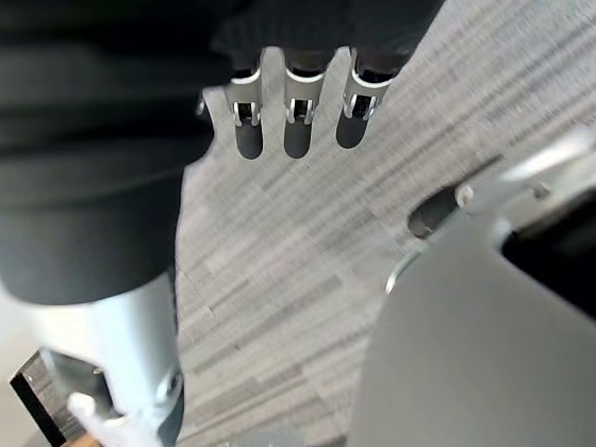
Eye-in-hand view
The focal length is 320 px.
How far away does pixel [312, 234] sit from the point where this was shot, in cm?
approximately 62.1 cm
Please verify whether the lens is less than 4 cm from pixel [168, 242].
no
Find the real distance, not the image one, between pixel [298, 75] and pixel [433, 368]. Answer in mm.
approximately 124 mm
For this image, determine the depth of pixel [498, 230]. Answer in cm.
approximately 18.4 cm
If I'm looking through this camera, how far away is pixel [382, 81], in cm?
approximately 12.9 cm
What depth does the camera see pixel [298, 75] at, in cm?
approximately 13.2 cm
